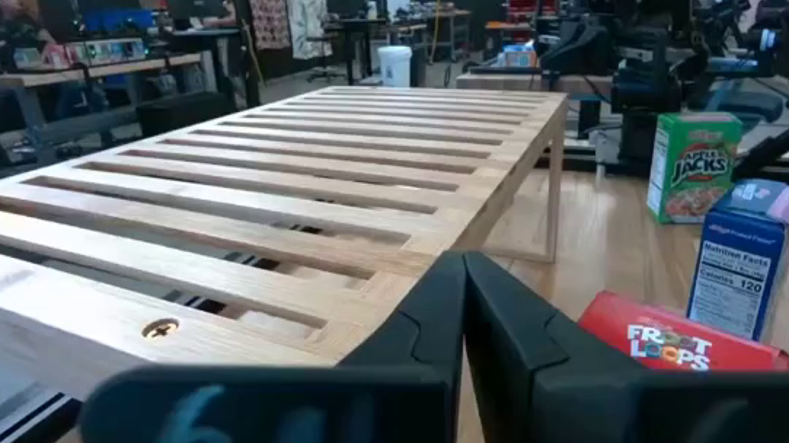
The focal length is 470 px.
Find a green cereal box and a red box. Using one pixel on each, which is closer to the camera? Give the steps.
Green cereal box: pixel (698, 139), depth ≈ 52.1 cm
Red box: pixel (668, 341), depth ≈ 17.6 cm
Compare the depths: 17.6 < 52.1
Closer: red box
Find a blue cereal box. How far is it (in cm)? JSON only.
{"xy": [751, 217], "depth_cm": 27.9}
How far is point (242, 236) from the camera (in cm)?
16.8
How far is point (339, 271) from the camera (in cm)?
14.7
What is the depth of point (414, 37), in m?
4.833
